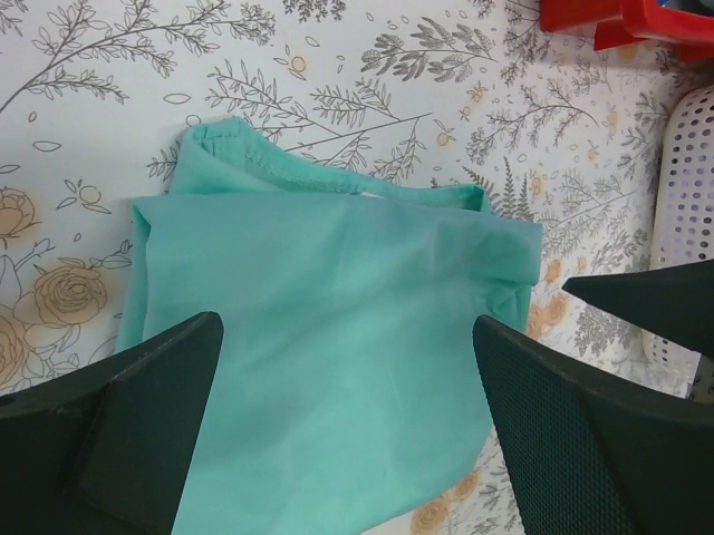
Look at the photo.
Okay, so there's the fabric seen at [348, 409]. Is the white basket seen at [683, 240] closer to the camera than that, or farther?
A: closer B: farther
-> B
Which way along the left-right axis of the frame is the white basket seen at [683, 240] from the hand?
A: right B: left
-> A
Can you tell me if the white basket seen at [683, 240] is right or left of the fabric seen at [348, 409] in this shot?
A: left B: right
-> B
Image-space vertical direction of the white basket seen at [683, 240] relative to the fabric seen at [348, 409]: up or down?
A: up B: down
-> A
